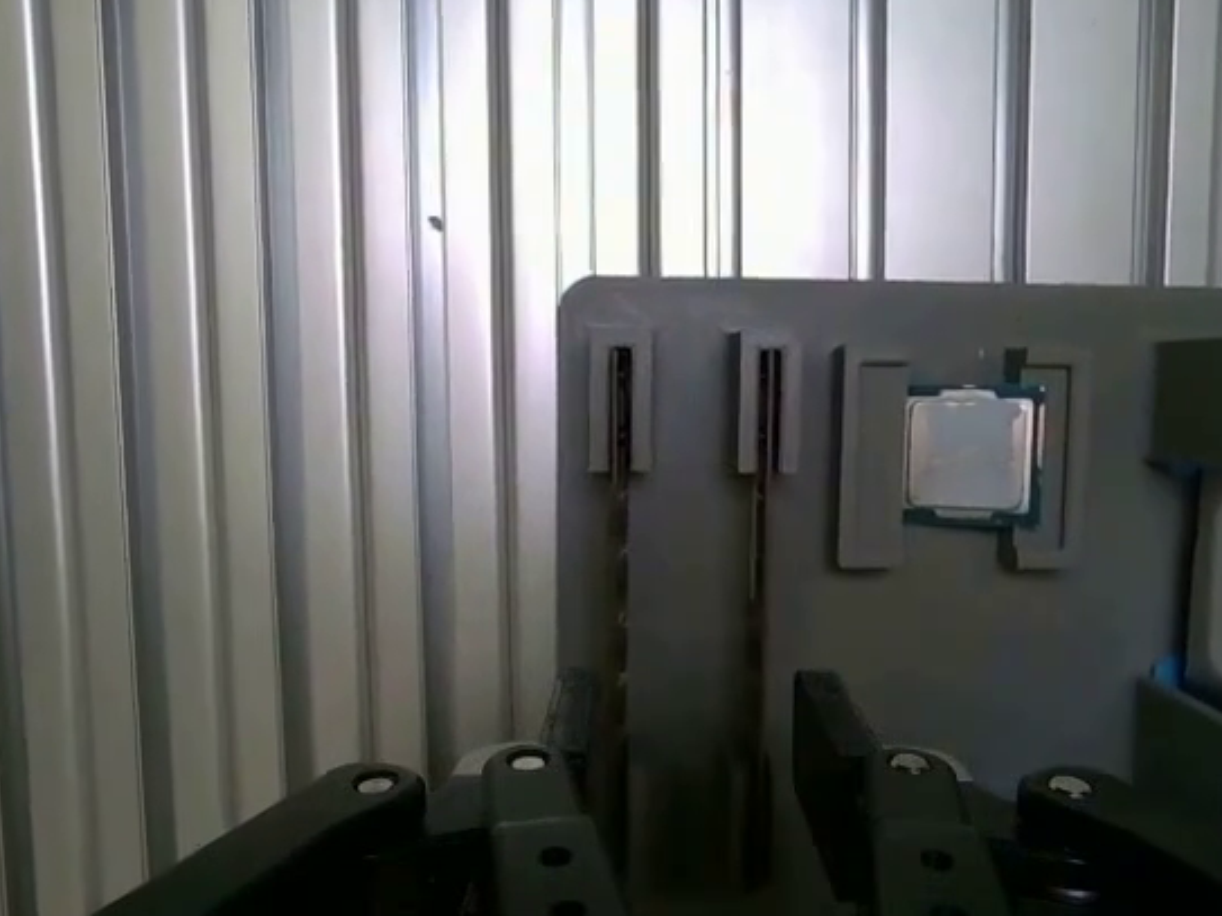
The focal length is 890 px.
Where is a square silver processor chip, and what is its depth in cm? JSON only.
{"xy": [975, 437], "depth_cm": 22.8}
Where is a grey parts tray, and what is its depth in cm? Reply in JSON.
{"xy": [995, 647], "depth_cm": 24.1}
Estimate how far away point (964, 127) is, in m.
0.238
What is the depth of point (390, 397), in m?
0.241
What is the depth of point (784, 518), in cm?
23.6
